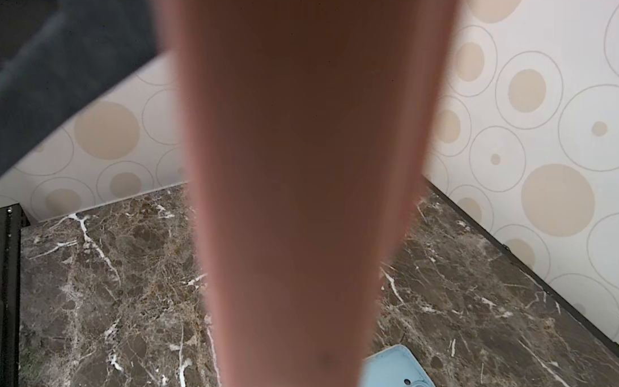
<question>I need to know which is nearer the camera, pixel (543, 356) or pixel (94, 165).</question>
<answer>Pixel (543, 356).</answer>
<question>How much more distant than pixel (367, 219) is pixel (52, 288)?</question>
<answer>47.9 cm.</answer>
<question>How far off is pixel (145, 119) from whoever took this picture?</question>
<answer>68.7 cm.</answer>
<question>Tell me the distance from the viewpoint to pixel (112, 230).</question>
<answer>61.5 cm.</answer>
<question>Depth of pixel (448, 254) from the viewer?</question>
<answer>62.7 cm.</answer>
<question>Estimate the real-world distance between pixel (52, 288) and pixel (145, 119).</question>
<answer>31.0 cm.</answer>
